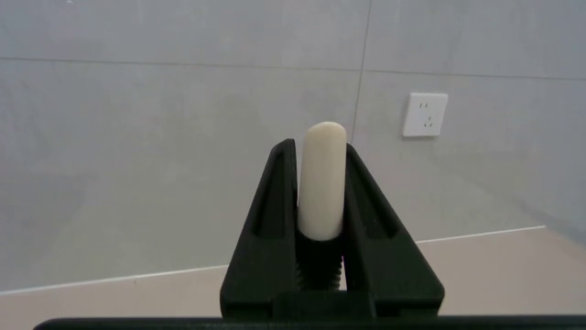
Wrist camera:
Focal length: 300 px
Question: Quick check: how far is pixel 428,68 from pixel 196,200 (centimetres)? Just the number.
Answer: 46.1

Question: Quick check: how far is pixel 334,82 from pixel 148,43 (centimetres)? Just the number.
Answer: 27.6

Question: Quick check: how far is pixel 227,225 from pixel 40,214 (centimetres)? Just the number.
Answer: 29.1

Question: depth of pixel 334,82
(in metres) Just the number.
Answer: 0.479

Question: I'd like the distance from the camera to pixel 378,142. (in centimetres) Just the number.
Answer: 55.0

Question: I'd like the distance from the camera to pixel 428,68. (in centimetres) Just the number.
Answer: 50.8

